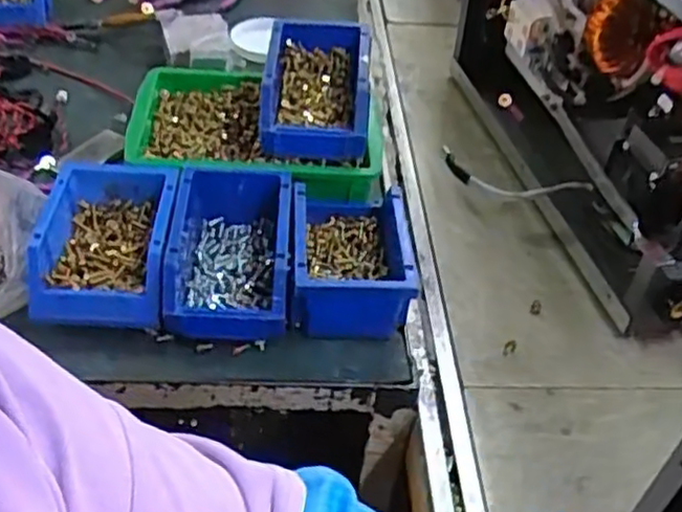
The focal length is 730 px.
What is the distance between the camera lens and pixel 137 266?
0.628 m

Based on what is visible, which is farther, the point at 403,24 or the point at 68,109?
the point at 403,24

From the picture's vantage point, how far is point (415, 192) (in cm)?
83.8

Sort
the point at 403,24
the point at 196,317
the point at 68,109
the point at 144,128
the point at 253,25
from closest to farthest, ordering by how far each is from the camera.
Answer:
1. the point at 196,317
2. the point at 144,128
3. the point at 68,109
4. the point at 253,25
5. the point at 403,24

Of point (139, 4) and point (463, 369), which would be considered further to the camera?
point (139, 4)

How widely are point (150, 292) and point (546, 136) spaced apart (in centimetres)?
56.4

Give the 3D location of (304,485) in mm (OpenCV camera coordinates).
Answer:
(-17, 104, 322)

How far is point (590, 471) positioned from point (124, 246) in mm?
445

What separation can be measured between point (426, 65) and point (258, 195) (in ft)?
1.494

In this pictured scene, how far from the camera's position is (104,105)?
0.885 meters

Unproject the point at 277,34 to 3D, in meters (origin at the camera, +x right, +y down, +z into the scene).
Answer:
(-0.066, -0.228, 0.774)

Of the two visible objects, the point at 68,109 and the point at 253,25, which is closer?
the point at 68,109

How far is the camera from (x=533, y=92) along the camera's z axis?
0.930 m

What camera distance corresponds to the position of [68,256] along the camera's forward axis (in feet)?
2.088

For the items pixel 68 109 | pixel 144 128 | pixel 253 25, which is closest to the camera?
pixel 144 128

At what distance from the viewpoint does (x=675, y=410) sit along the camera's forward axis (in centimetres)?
63.8

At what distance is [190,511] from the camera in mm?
273

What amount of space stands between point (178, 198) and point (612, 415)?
43.7 centimetres

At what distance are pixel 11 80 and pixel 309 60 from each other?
0.366 m

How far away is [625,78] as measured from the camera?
0.799m

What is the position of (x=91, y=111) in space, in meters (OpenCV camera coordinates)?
(-0.297, -0.171, 0.884)

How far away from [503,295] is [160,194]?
0.346 metres

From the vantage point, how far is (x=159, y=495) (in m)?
0.263
